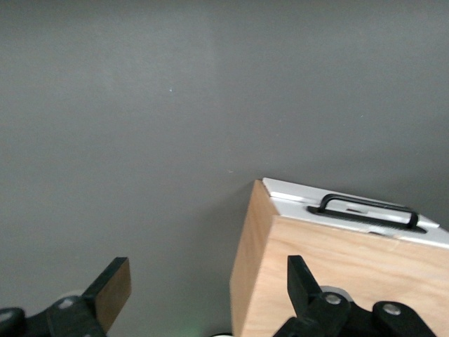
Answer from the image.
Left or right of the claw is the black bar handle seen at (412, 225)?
right

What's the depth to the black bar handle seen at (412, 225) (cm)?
45.8 cm

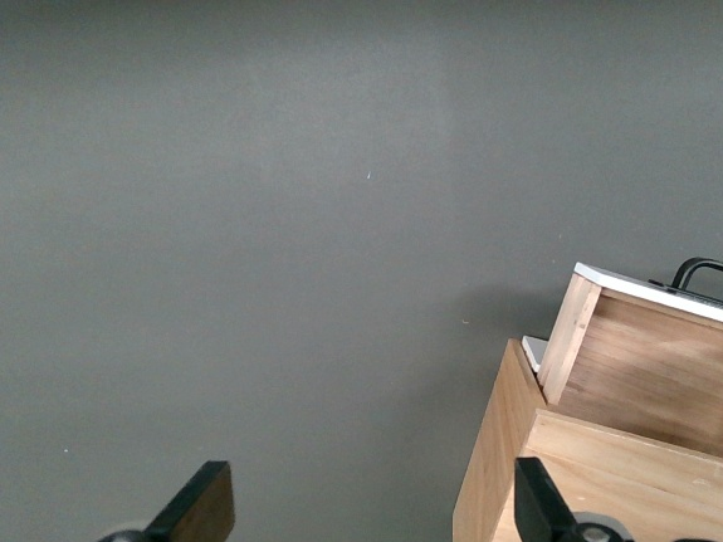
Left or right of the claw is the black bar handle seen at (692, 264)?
right

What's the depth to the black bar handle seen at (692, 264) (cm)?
40.6 cm

